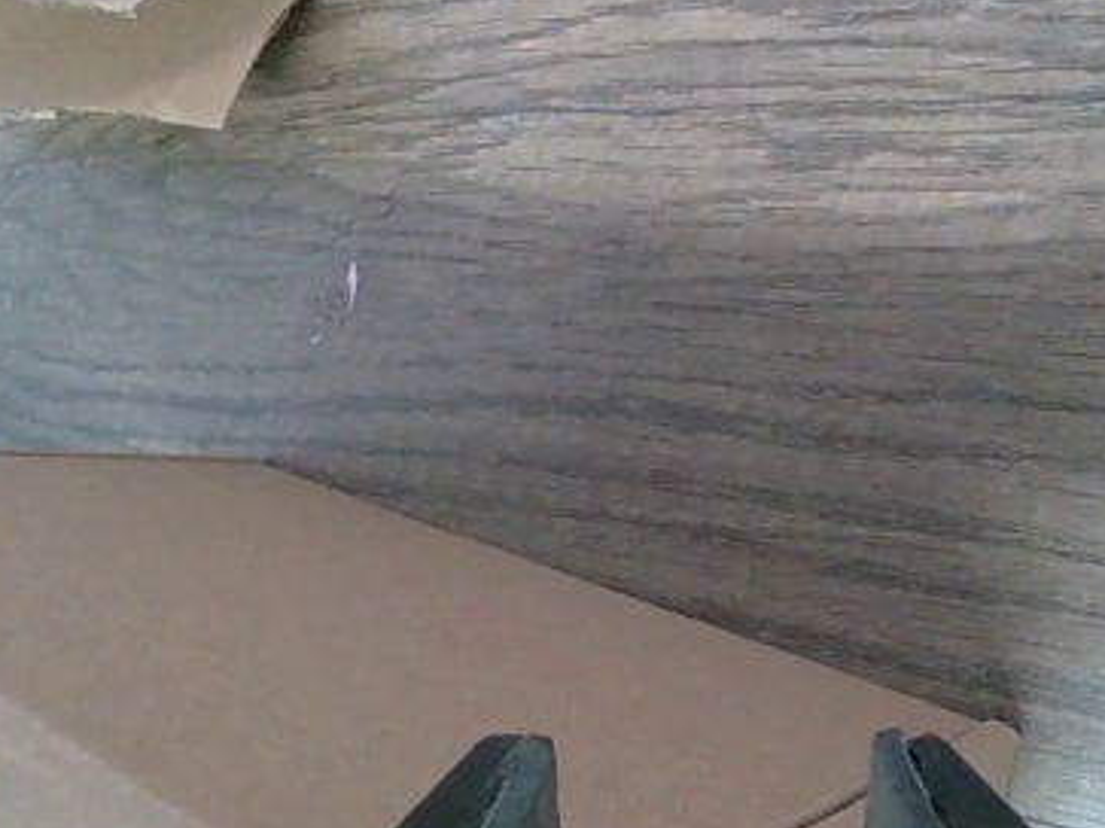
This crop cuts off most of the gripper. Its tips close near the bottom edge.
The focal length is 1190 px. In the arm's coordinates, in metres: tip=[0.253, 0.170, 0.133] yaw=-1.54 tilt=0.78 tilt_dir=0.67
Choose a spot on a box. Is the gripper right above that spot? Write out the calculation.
Box: pixel (71, 722)
Spot straight below the gripper: (1078, 685)
Gap right in the picture ≈ -0.079 m
Gap up in the picture ≈ 0.001 m
Picture right, in the arm's axes = (cos(yaw), sin(yaw)) = (cos(-1.54), sin(-1.54)) = (0.031, -1.000)
Picture up, in the arm's axes = (-sin(yaw), cos(yaw)) = (1.000, 0.031)
Move = gap right × picture right + gap up × picture up = -0.079 × (0.031, -1.000) + 0.001 × (1.000, 0.031) = (-0.001, 0.079) m
Goal = tip + move = (0.253, 0.170) + (-0.001, 0.079) = (0.252, 0.249) m
Distance to move = √((-0.001)² + 0.079²) = 0.079 m
Lined up (within 0.02 m)? 0.079 ≥ 0.02, so no
